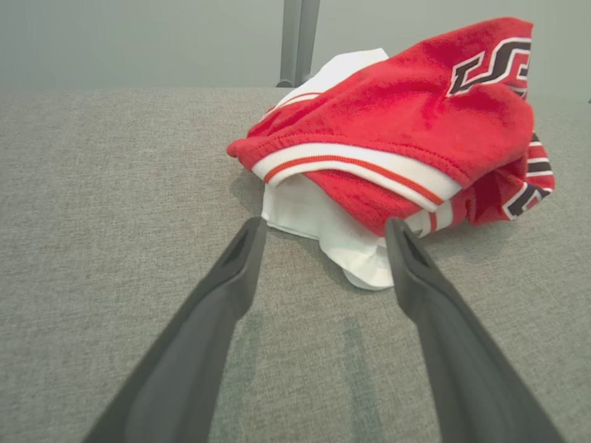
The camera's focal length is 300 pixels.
**Not the pixel distance, the real one: how far is the spot at <98, 57> from the spot at <454, 188>?**
620 mm

**I wonder if the spot at <98, 57> is further away from the camera than the spot at <462, 345>. (Y/N)**
Y

**What distance is the spot at <486, 355> from the camera at?**
60 mm

**Say how far the spot at <194, 230> is from the spot at <545, 202>.**
266 mm

**Which has the lower depth value, the spot at <545, 202> or the spot at <194, 230>?**
the spot at <194, 230>

**What is the depth value of the spot at <454, 188>?**
128 mm

**How much is the distance from the spot at <462, 345> to the spot at <386, 317>?**
95 mm

